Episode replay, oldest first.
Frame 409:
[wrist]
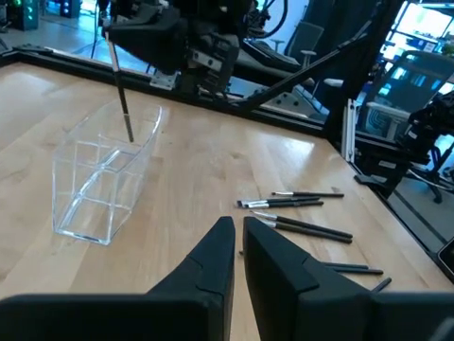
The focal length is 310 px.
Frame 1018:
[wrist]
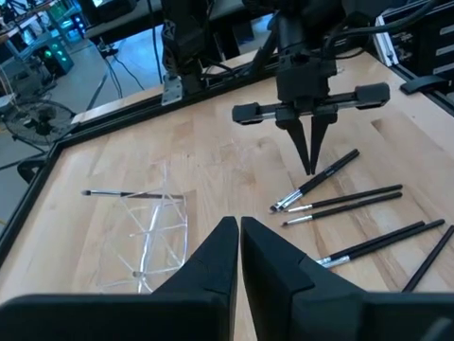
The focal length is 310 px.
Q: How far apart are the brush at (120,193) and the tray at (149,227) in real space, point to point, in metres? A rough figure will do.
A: The distance from the brush at (120,193) to the tray at (149,227) is 0.12 metres.
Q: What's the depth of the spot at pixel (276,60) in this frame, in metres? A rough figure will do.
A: The distance from the camera to the spot at pixel (276,60) is 0.69 metres.
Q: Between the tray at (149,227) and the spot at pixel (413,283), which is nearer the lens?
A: Comparing the spot at pixel (413,283) and the tray at (149,227), the smaller distance from the camera belongs to the spot at pixel (413,283).
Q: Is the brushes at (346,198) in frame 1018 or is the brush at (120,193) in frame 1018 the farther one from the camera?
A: For the brushes at (346,198) in frame 1018 versus the brush at (120,193) in frame 1018, the deeper object is the brush.
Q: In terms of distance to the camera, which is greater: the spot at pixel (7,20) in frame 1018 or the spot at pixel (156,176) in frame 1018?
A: Measured from the camera, the farther of the spot at pixel (7,20) in frame 1018 and the spot at pixel (156,176) in frame 1018 is the spot at pixel (7,20) in frame 1018.
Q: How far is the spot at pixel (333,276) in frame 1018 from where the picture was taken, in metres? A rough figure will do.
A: The photo places the spot at pixel (333,276) in frame 1018 at a depth of 0.07 metres.
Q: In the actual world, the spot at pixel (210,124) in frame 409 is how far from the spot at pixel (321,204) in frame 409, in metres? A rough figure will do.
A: A straight line from the spot at pixel (210,124) in frame 409 to the spot at pixel (321,204) in frame 409 would be 0.28 metres long.
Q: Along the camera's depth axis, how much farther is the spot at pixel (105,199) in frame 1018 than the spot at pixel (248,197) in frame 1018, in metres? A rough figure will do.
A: The range offset of the spot at pixel (105,199) in frame 1018 beyond the spot at pixel (248,197) in frame 1018 is 0.09 metres.
